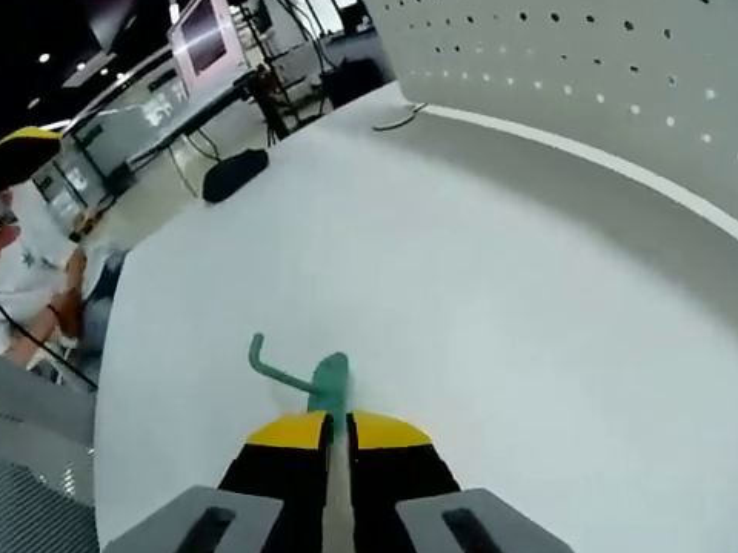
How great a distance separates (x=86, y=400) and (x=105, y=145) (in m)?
6.543

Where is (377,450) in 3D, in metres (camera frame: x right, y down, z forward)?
(0.003, 0.047, 0.078)

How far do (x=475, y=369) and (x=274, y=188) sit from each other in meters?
0.277

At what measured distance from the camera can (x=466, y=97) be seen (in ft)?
0.837

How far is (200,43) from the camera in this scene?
20.46 inches

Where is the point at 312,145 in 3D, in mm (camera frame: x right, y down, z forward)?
(-68, -163, 376)

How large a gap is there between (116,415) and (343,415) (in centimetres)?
18.9

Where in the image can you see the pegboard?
(612,20)

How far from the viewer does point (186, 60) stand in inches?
23.17

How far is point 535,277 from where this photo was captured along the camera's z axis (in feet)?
0.471

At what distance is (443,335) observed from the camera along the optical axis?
5.62 inches

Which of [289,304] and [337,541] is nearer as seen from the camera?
[337,541]

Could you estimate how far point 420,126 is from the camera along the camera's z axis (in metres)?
0.303

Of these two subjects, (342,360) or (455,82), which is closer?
(342,360)

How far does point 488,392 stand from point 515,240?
0.085 meters

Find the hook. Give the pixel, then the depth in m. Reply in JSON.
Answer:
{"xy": [331, 381], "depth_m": 0.137}

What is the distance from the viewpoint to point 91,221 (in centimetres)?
432.3

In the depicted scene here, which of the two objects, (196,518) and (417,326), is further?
(417,326)

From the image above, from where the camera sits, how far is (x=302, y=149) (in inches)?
14.84
